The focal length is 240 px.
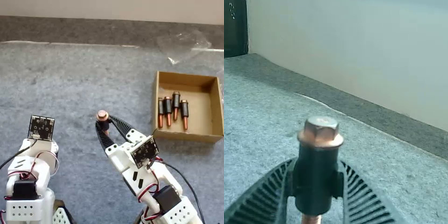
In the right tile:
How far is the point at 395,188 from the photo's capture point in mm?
309

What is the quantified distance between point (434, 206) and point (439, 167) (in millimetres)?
85

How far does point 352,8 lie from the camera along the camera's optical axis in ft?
1.672

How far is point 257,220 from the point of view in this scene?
0.268 feet

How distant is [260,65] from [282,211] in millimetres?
635

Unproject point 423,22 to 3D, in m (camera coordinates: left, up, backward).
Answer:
(-0.154, 0.157, -0.435)

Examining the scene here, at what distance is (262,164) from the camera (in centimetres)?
31.7

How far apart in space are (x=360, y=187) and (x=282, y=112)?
1.201 feet

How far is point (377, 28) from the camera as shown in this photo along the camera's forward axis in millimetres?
489

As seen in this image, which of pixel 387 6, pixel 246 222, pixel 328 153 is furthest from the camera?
pixel 387 6

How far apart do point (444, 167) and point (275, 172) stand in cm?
31.7

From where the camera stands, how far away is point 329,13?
0.546 m

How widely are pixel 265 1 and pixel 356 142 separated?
1.596 ft

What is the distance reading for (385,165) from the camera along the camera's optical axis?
347 millimetres

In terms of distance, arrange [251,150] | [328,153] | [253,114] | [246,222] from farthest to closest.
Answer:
1. [253,114]
2. [251,150]
3. [328,153]
4. [246,222]

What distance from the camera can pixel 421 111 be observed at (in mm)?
483

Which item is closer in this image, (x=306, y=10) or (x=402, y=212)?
(x=402, y=212)

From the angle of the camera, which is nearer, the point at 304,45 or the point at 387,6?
the point at 387,6

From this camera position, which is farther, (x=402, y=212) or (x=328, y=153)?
(x=402, y=212)

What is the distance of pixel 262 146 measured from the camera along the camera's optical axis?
1.153ft

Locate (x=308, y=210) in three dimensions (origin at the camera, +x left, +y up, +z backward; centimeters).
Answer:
(1.4, -4.9, -11.8)

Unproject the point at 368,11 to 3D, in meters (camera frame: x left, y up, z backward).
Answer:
(-0.065, 0.199, -0.490)

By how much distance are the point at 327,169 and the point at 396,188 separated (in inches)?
8.86
